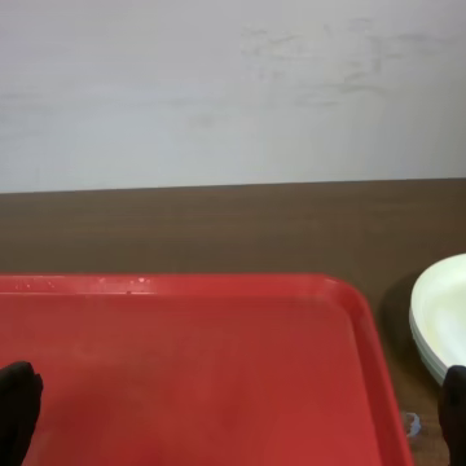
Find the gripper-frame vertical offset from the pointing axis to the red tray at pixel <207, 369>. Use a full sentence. The up/down offset of the red tray at pixel <207, 369> from the tool axis, in gripper coordinates, is 0.157 m down.
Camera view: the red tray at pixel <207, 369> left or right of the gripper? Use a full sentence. Measured against the claw, the red tray at pixel <207, 369> lies left.
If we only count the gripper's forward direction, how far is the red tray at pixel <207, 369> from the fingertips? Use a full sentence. The approach depth from the fingertips to the red tray at pixel <207, 369> is about 0.175 m.
